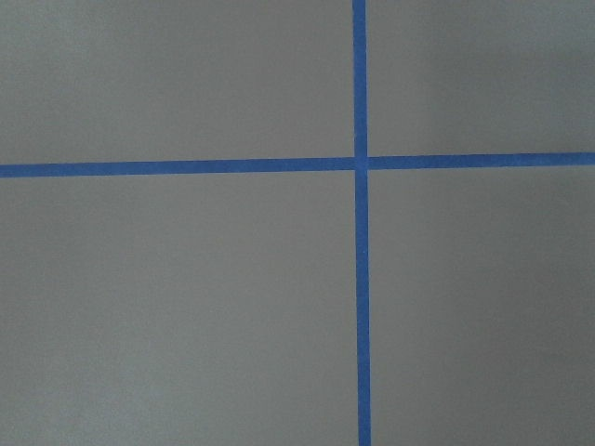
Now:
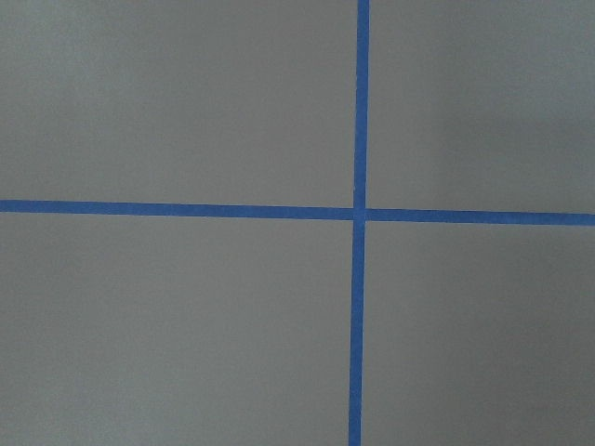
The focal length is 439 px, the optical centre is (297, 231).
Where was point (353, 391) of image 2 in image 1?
[361, 346]
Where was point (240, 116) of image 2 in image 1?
[229, 63]
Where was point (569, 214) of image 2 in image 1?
[582, 153]
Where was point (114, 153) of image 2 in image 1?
[98, 110]
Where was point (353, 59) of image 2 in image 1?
out of view
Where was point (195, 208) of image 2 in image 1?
[188, 165]
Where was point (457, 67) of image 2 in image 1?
out of view
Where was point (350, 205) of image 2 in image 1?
[351, 154]
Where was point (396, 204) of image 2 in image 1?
[399, 151]
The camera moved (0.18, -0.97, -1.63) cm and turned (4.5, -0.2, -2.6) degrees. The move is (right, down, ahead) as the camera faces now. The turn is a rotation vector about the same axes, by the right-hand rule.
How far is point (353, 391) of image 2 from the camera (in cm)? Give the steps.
In image 1: (361, 346)
Lens distortion: small
Without the rotation = (361, 346) rotated by (-4.5, 0.2, 2.6) degrees = (358, 387)
Shift in x = 358 - 353 = 5 px, too small to triangulate
Depth by eye: about 36.7 cm
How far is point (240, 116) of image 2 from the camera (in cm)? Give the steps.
In image 1: (229, 63)
Lens distortion: small
Without the rotation = (229, 63) rotated by (-4.5, 0.2, 2.6) degrees = (239, 99)
Shift in y = 99 - 116 = -17 px
Pixels from centre = 99 - 231 = -132 px
Depth = (focal length * move down - pixels from centre * move ahead) / shift = (439 * (-0.97) - (-132) * (-1.63)) / (-17) = (-425.83 - 215.16) / (-17) = -640.99 / (-17) = 37.7 cm
